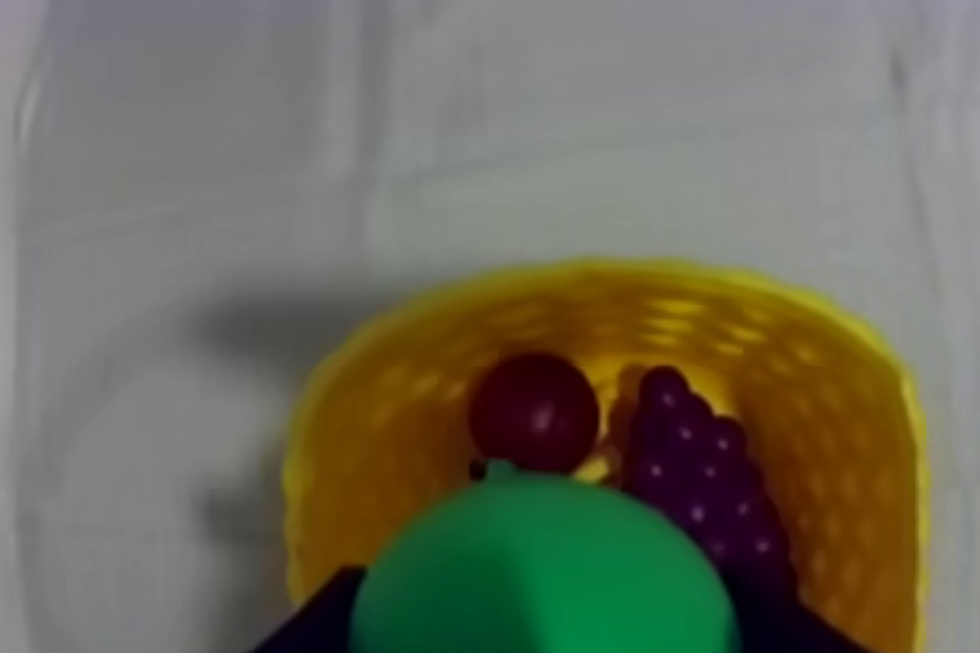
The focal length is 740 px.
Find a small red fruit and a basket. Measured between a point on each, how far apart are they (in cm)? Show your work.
Small red fruit: pixel (533, 411), depth: about 28.3 cm
Basket: pixel (845, 403), depth: about 22.7 cm
Gap across the image: about 10.2 cm
Depth gap = 28.3 - 22.7 = 5.6 cm
Straight-line distance = sqrt(gap across the image^2 + depth gap^2) = sqrt(10.2^2 + 5.6^2) = 11.6 cm
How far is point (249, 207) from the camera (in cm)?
35.8
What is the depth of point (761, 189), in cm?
30.8
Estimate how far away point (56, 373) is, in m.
0.380
